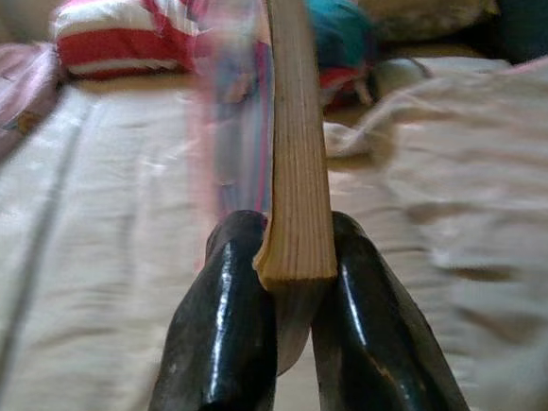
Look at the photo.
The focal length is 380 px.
Q: What distance is pixel x=444, y=157 from the camera at (cm)?
A: 48.9
Q: What distance is the book at x=297, y=172 from the camera at (cm)?
A: 7.7
Q: What distance is pixel x=463, y=258 from the camera at (cm)?
A: 39.6
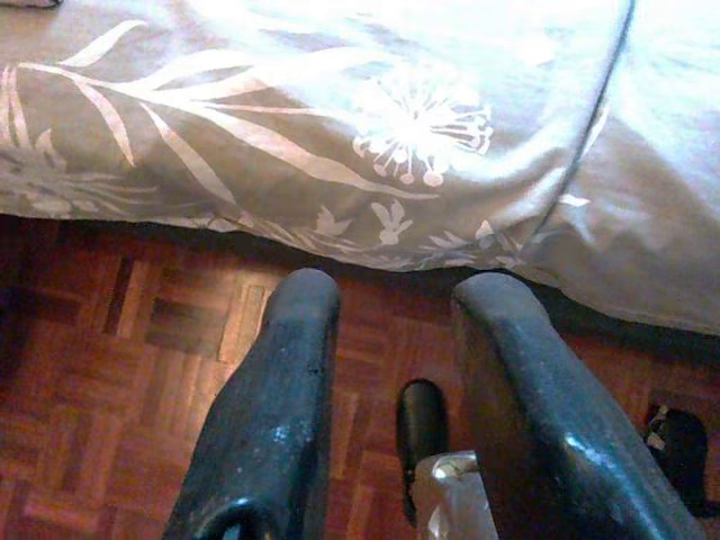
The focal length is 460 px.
Q: What distance is the parquet floor at x=101, y=428 from the camera at (cm)?
A: 73.3
Q: What distance is pixel x=50, y=360 from the camera at (cm)?
A: 75.8
Q: What distance is pixel x=169, y=284 from the camera at (cm)?
A: 74.5
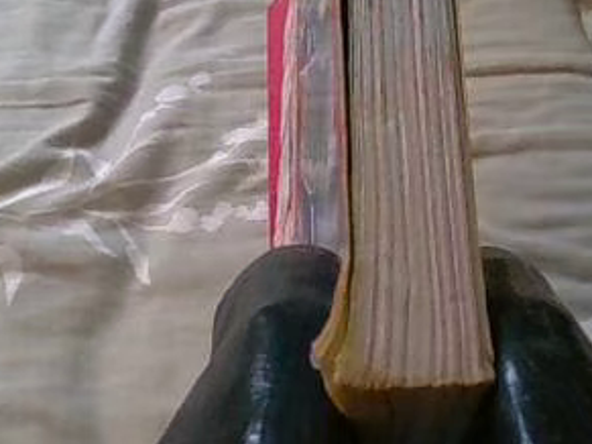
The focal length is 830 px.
Q: What distance is pixel x=43, y=68 from the camera at (cm)?
A: 46.1
Q: What distance is the book at x=401, y=135 from the camera at (cm)?
A: 8.2
Q: What distance is pixel x=302, y=367 from the camera at (cm)?
A: 6.5
